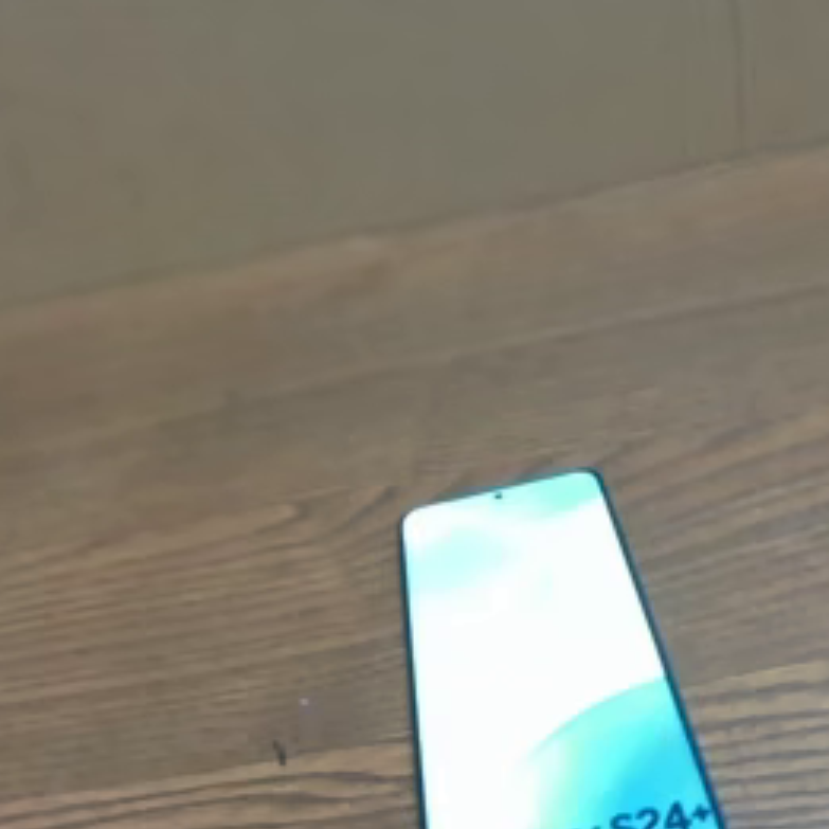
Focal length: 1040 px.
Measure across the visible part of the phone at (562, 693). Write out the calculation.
Actual size ≈ 7.5 cm
Edge pixels: (415, 720), (668, 674)
Size in the image = √((668 - 415)² + (720 - 674)²) = 257 px
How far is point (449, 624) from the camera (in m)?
0.332
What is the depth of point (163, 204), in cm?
62.2
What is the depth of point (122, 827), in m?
0.300
